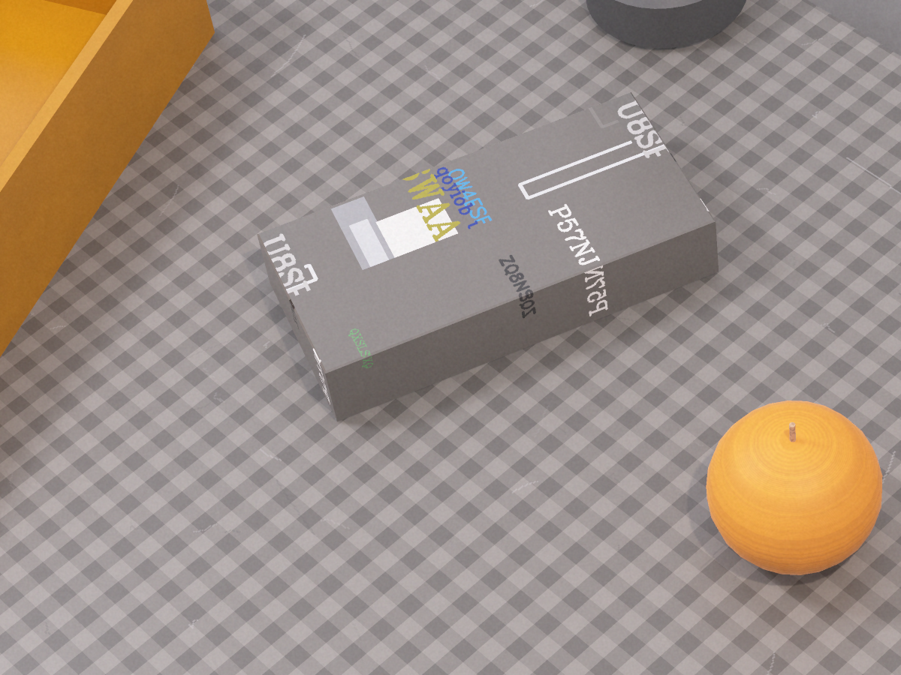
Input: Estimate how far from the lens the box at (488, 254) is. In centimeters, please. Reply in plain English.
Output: The depth of the box at (488, 254) is 118.3 centimetres.
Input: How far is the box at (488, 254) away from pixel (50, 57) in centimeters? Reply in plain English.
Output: A straight line from the box at (488, 254) to pixel (50, 57) would be 29.5 centimetres long.
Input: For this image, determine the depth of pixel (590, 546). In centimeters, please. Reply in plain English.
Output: The distance between the lens and pixel (590, 546) is 112.2 centimetres.
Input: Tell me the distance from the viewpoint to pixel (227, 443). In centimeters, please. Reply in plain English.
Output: Pixel (227, 443) lies at roughly 118.0 centimetres from the camera.
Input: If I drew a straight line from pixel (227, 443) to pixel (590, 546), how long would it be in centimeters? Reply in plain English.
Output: Between pixel (227, 443) and pixel (590, 546), the distance is 17.5 centimetres.
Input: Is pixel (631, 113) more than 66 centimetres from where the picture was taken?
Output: yes
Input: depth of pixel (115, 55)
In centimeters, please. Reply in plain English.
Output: Pixel (115, 55) has a depth from the camera of 125.8 centimetres.
